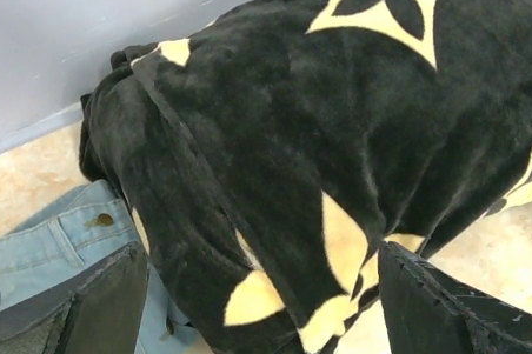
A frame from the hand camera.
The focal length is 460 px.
How far is it, along the gripper's heading, from the fingertips to the blue cloth at (87, 224) in centimeters?
=> Roughly 19.9 cm.
How far laterally do the gripper fingers have to travel to be aligned with the blue cloth at (87, 224) in centimeters?
=> Best guess: 18.1 cm to the left.
